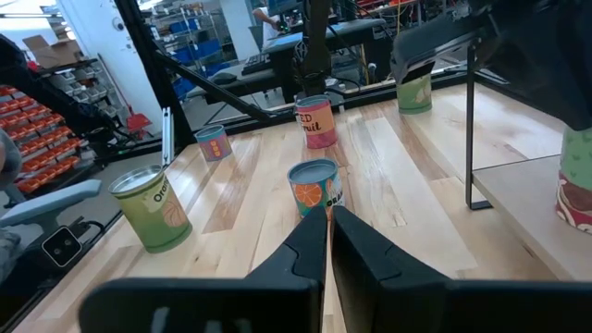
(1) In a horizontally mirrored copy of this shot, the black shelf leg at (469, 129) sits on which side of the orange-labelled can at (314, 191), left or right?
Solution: Left
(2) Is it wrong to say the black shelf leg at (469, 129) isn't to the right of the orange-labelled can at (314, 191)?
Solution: Yes
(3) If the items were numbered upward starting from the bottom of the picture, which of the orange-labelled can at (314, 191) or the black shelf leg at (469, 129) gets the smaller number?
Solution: The orange-labelled can
